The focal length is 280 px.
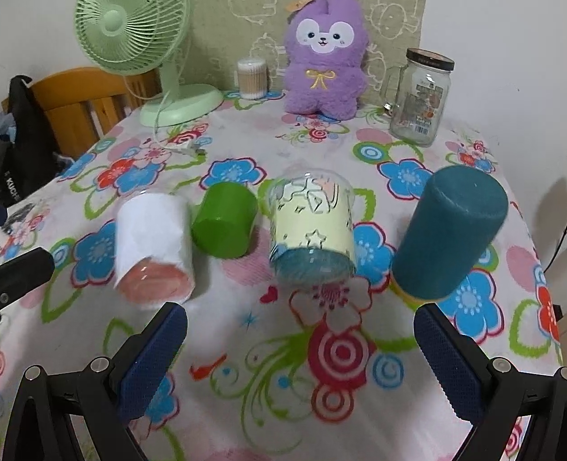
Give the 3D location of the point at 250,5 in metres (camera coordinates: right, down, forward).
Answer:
(-0.070, -0.420, 0.387)

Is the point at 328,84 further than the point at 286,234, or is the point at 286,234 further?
the point at 328,84

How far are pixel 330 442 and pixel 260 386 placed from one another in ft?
0.204

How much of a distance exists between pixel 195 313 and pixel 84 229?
7.66 inches

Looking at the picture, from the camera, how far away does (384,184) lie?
30.7cm

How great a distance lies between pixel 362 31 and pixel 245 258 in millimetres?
389

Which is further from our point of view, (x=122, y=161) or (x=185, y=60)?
(x=185, y=60)

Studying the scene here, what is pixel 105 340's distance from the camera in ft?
0.610

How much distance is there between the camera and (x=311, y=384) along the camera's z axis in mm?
168

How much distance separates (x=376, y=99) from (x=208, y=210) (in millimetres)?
422

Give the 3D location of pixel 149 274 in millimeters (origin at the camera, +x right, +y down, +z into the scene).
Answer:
(-94, 31, 176)

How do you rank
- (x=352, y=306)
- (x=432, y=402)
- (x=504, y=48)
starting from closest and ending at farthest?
(x=432, y=402) → (x=352, y=306) → (x=504, y=48)

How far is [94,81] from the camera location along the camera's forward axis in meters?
0.522

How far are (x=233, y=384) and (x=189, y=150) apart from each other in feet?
0.971

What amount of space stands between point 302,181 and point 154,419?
211 mm

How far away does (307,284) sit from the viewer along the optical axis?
8.74 inches

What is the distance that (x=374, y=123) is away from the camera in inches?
16.46

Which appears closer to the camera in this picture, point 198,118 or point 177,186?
point 177,186

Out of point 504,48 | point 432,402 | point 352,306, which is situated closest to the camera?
point 432,402

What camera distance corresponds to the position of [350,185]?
308 millimetres

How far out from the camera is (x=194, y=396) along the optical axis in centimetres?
16.2

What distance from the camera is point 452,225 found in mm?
141

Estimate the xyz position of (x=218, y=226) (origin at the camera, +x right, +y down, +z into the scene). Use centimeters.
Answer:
(-5.0, -0.3, 21.1)
